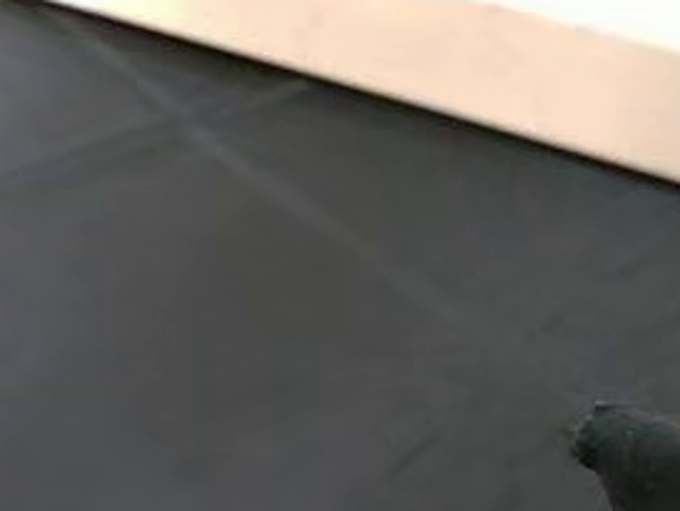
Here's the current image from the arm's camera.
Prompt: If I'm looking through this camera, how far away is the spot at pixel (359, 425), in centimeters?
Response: roughly 19.2 cm

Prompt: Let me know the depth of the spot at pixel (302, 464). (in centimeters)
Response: roughly 18.3 cm

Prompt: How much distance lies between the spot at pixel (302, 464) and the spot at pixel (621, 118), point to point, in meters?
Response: roughly 0.123 m

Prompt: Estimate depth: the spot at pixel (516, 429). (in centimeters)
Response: roughly 19.4 cm

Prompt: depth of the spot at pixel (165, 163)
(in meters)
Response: roughly 0.252 m

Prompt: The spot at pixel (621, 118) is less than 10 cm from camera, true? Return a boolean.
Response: false

